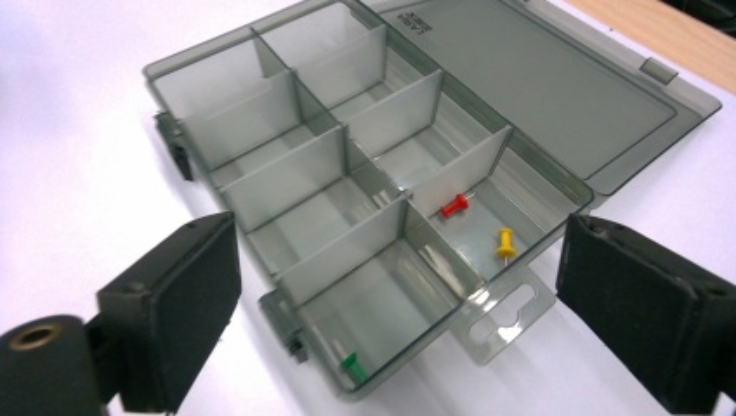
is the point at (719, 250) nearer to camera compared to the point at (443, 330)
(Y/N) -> N
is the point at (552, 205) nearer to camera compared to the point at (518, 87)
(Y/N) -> Y
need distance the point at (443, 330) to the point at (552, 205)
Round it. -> roughly 0.10 m
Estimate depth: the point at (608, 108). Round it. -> roughly 0.23 m
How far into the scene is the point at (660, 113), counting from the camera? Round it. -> roughly 0.23 m
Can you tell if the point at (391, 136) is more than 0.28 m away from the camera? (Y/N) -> N
